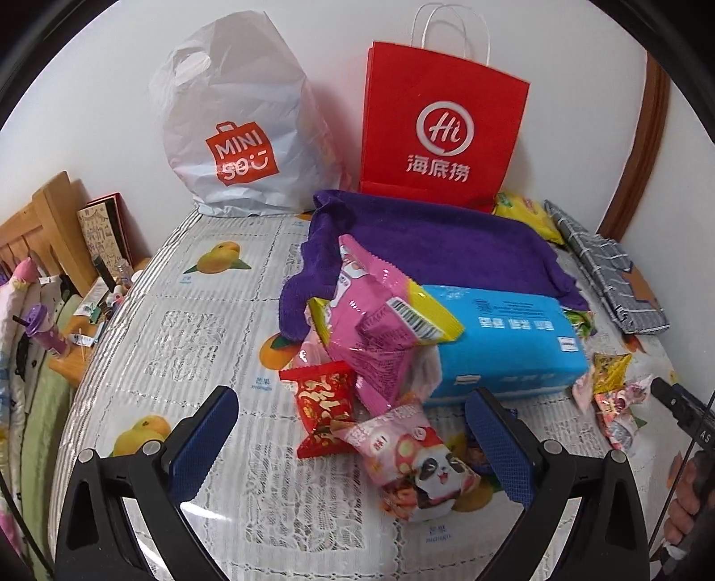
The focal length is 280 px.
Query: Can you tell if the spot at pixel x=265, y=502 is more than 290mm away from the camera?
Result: no
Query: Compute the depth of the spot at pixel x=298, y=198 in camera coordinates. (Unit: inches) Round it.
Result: 15in
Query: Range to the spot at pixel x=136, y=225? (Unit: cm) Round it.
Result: 52cm
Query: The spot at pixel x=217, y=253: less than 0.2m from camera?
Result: no
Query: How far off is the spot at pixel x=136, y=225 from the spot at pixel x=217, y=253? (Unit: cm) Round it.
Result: 45cm
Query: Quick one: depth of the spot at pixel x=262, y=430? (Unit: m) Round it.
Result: 0.18m
